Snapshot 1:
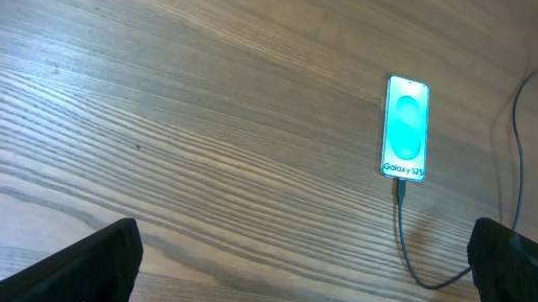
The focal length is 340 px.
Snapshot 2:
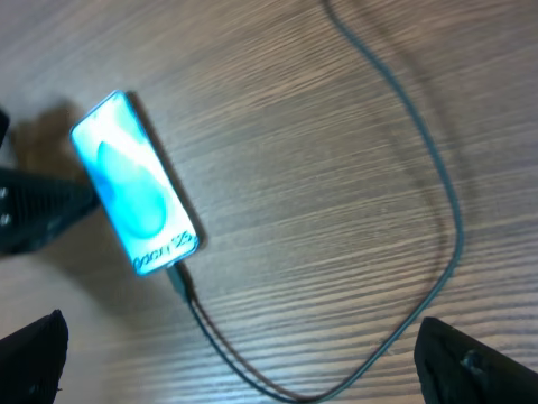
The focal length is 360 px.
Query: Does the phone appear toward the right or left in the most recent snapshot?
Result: left
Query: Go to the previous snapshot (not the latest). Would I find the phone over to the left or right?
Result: right
